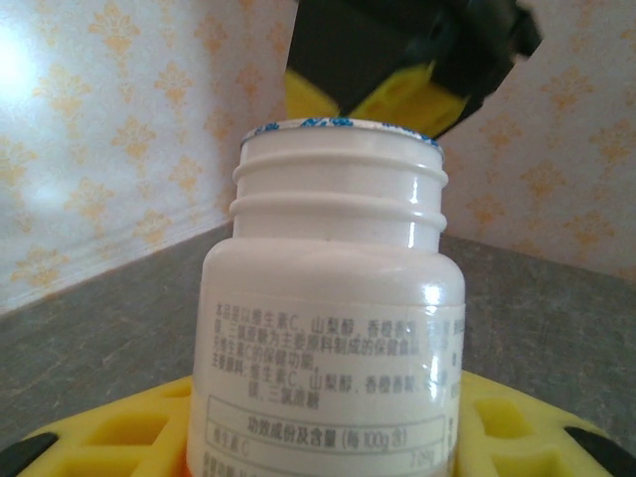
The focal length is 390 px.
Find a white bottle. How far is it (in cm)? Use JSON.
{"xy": [338, 298], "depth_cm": 5.0}
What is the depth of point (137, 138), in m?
0.50
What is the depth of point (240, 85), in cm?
61.7
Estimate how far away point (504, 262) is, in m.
0.53
